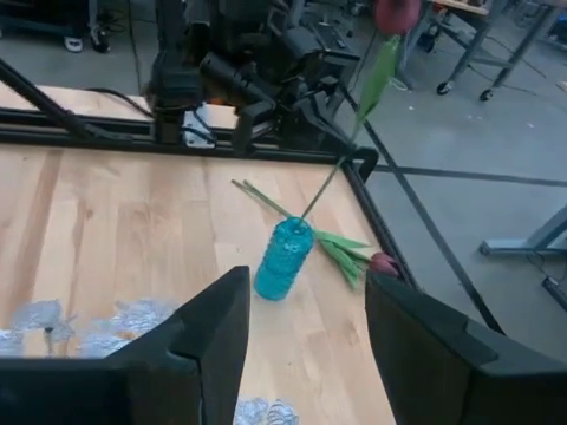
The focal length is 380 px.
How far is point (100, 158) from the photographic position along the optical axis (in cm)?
65.2

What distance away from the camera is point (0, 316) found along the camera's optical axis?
43.0 centimetres

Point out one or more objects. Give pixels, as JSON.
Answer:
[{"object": "red tulip", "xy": [396, 15]}]

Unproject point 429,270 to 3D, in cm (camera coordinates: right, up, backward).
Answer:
(73.3, -29.5, -193.4)

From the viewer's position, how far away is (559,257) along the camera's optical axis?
2314 mm

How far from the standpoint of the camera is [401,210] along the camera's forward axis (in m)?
2.21

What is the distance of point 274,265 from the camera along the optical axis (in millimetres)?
505

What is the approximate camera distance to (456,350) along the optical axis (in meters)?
0.06

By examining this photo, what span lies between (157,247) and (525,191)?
2.92 metres

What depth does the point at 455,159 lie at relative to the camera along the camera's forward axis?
2816 millimetres

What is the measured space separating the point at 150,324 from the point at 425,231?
192.4 centimetres

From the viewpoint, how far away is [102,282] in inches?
19.52

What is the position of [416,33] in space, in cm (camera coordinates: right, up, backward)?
(121.8, 164.4, -352.4)

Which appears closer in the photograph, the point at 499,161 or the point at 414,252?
the point at 414,252

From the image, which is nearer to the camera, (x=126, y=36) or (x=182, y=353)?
(x=182, y=353)

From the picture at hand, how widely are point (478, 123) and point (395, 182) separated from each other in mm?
1549

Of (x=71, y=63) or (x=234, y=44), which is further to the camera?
(x=71, y=63)

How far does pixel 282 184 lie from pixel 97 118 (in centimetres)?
36.4
